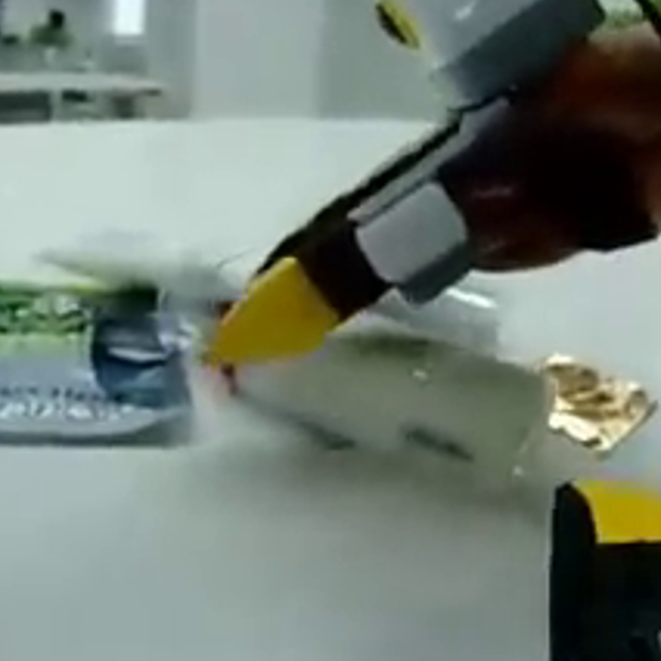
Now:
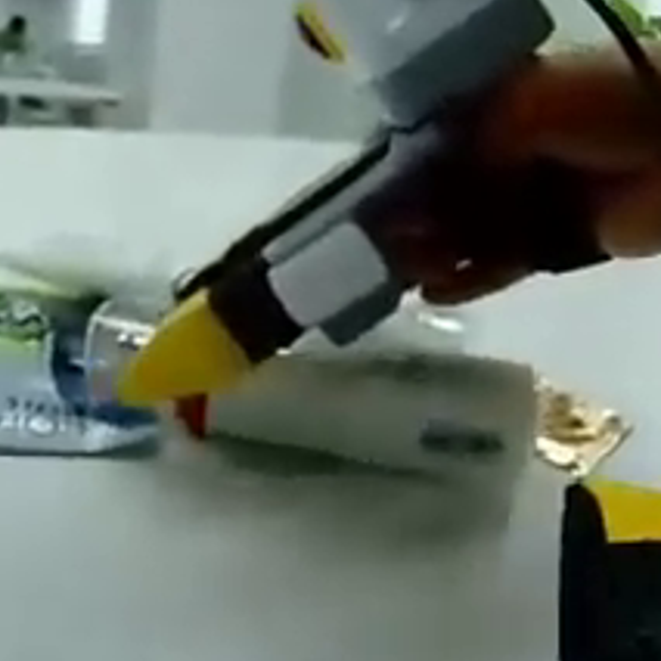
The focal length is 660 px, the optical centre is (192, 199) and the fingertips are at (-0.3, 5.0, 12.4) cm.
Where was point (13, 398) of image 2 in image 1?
[55, 389]
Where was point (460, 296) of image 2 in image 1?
[516, 265]
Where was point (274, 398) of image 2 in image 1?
[306, 384]
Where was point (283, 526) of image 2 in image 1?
[316, 509]
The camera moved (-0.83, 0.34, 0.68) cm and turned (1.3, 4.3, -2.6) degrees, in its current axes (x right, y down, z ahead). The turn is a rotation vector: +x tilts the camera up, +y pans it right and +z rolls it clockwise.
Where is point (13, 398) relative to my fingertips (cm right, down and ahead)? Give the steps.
In image 1: (55, 389)
Lens distortion: too large to triangulate
Depth ≈ 23.7 cm
Right of the camera ≈ -6.8 cm
Down from the camera ≈ 7.6 cm
From the fingertips = (right, down, depth) − fingertips = (-6.8, 7.6, 23.7) − (-0.3, 5.0, 12.4) = (-6.5, 2.6, 11.3) cm
Between the fingers? no
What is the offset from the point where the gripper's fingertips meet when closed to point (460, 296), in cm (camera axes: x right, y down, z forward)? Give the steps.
In image 1: (516, 265)
Lens distortion: too large to triangulate
Depth ≈ 21.7 cm
Right of the camera ≈ 9.4 cm
Down from the camera ≈ 3.4 cm
From the fingertips = (right, down, depth) − fingertips = (9.4, 3.4, 21.7) − (-0.3, 5.0, 12.4) = (9.7, -1.6, 9.3) cm
Between the fingers? no
